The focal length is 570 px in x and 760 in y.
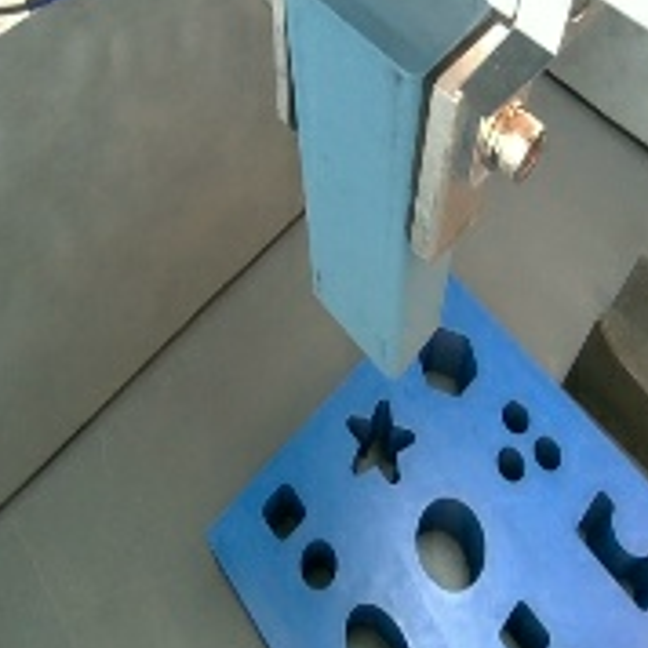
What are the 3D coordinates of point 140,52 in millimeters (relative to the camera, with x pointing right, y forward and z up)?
(-140, 426, 155)

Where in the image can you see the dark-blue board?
[282, 522]

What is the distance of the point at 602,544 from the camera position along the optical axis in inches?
14.58

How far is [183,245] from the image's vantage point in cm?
46.0

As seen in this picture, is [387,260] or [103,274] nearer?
[387,260]

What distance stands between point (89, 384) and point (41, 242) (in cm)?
8.6

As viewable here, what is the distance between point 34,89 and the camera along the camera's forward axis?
1.286ft

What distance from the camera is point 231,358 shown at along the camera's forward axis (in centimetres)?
46.1

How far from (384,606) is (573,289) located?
10.84 inches

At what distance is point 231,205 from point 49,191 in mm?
139

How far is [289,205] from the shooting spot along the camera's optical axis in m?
0.509

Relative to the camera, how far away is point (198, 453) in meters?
0.430

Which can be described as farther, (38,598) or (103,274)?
(103,274)

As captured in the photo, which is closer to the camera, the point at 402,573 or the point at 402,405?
the point at 402,573

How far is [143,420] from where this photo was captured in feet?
1.444

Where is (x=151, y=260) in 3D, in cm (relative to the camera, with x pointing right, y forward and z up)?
(-13.5, 44.7, 3.8)

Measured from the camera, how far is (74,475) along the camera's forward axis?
423 millimetres

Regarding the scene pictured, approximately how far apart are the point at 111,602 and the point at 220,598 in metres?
0.072
